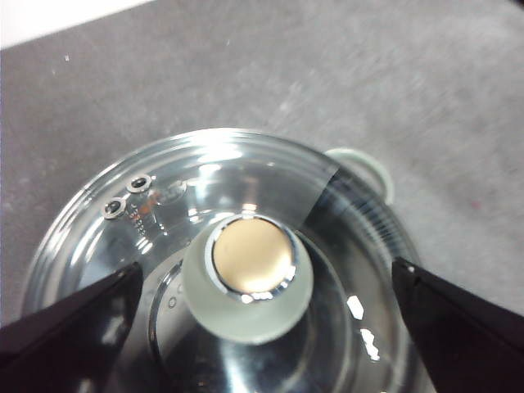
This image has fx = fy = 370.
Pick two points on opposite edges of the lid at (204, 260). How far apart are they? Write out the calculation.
Physical span ≈ 25.4 cm
Endpoints: (33, 260), (417, 260)
Apparent span = 417 − 33 = 384 px
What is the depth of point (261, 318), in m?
0.197
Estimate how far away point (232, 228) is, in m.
0.194
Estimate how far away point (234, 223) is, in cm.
19.5
